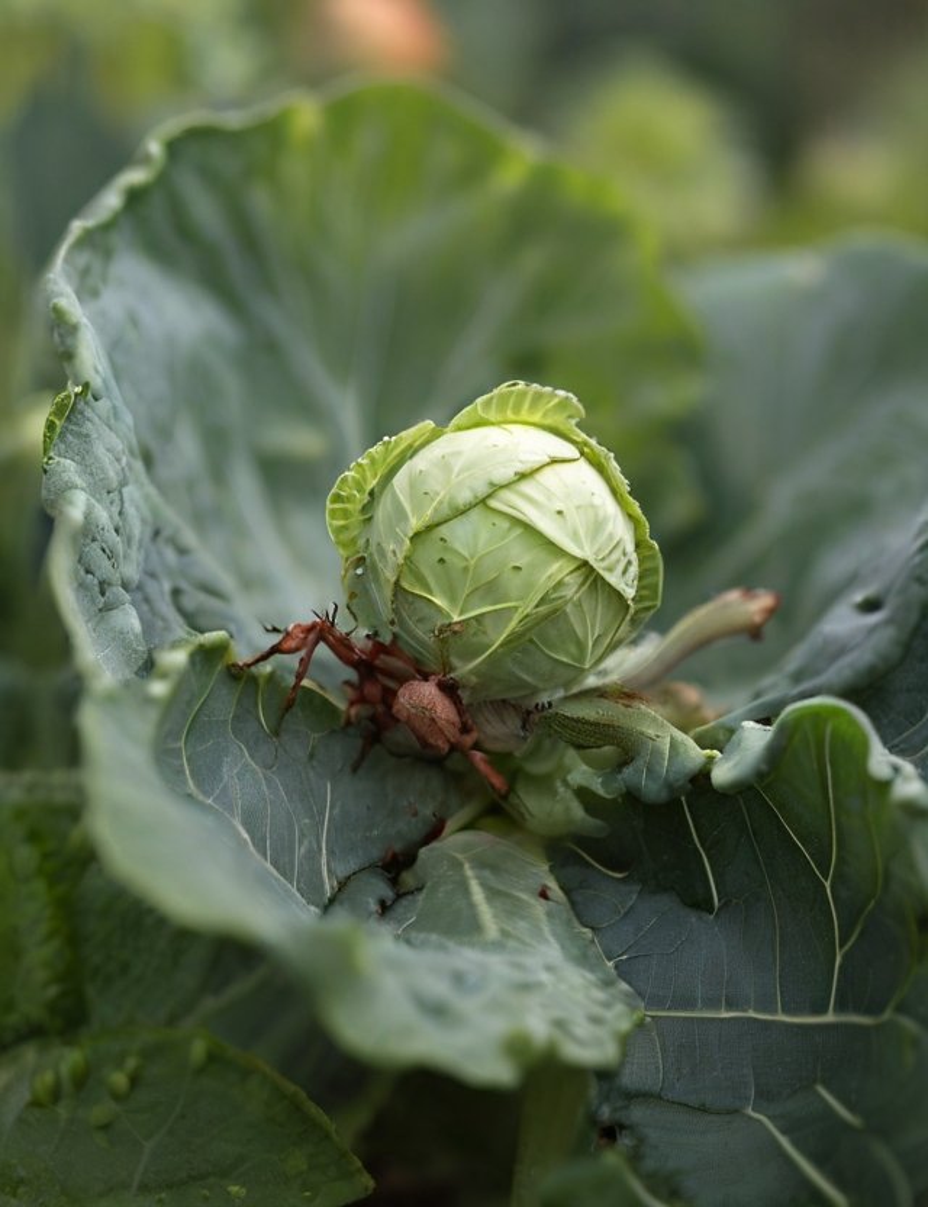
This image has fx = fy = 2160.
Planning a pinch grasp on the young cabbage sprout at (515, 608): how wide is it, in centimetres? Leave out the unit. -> 7.0
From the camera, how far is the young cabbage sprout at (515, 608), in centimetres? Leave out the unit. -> 42.3
